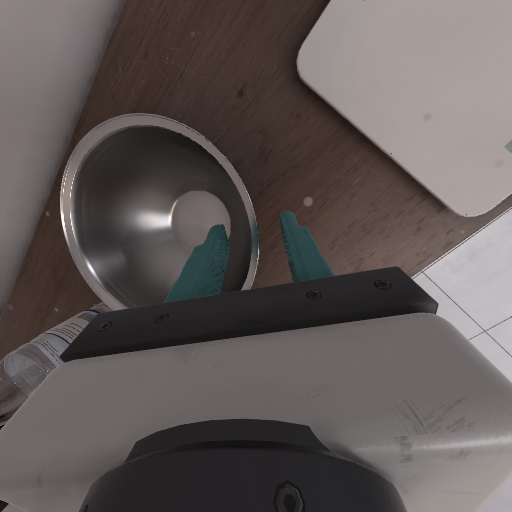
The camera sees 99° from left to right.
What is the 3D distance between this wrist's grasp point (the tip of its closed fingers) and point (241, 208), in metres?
0.058

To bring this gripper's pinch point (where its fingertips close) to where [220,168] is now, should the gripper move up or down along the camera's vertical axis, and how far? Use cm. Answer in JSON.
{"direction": "up", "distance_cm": 6.3}

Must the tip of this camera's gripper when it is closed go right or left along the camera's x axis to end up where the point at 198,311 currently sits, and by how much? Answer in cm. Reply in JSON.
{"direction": "left", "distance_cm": 1.7}

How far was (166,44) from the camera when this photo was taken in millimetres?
227

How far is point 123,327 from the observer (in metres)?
0.073

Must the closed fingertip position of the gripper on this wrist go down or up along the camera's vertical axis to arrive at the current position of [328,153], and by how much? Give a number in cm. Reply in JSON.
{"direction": "up", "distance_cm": 8.4}

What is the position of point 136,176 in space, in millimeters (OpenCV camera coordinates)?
(-127, -85, 234)

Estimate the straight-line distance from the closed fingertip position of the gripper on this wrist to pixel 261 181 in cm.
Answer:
8.8

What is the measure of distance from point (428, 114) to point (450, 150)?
3.6 centimetres

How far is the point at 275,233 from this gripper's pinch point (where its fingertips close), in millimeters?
79

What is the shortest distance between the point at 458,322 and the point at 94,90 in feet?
4.717

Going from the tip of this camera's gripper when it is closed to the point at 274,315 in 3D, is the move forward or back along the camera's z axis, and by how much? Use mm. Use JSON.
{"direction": "back", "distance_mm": 120}

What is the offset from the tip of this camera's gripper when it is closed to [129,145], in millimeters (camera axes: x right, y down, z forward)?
(-111, -78, 10)

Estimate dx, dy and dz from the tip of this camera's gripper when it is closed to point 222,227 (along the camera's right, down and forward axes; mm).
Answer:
(-25, -2, -9)

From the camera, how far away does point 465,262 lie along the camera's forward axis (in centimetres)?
93.0

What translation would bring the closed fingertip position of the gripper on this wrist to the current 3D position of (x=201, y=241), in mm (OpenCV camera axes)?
(-68, 2, 97)

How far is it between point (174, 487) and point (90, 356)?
2.16 inches

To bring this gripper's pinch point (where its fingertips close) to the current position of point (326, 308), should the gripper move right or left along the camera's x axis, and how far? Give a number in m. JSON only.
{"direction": "right", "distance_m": 0.022}

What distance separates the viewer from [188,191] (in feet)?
0.869

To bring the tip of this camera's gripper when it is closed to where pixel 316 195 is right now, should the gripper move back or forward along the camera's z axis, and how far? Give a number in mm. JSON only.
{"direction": "forward", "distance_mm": 53}
